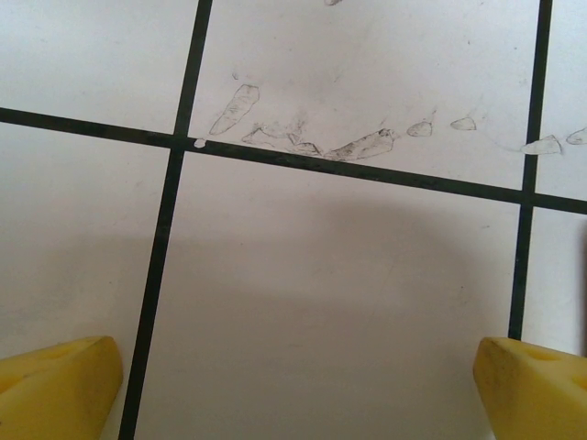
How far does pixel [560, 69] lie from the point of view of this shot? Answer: 10.6 centimetres
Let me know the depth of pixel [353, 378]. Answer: 9.7 centimetres
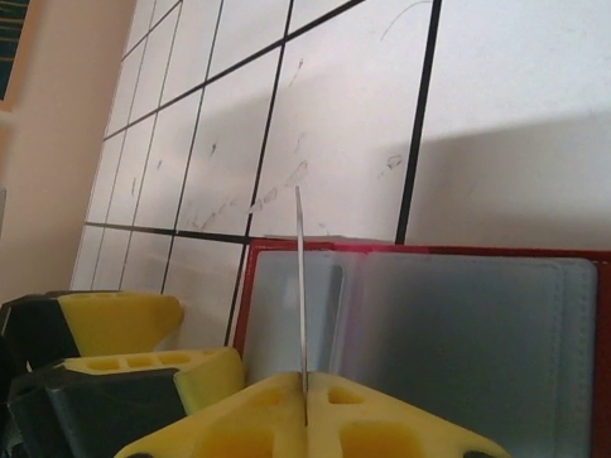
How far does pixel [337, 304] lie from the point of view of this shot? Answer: 15.7 centimetres
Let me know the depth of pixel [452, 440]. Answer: 6.7 centimetres
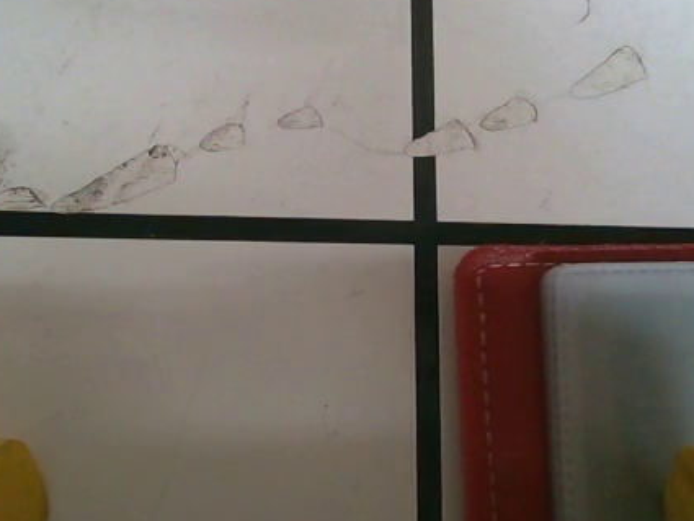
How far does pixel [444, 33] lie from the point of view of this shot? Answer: 11.1 centimetres
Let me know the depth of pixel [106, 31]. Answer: 10.3 centimetres
